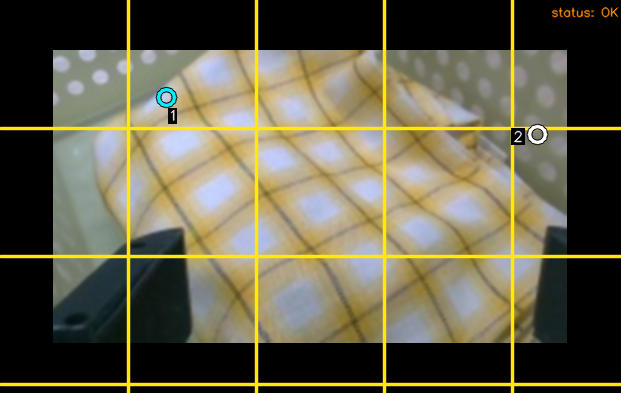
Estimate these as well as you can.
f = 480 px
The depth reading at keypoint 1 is 0.208 metres.
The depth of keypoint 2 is 0.201 metres.
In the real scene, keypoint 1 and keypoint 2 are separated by 0.159 metres, point to point.
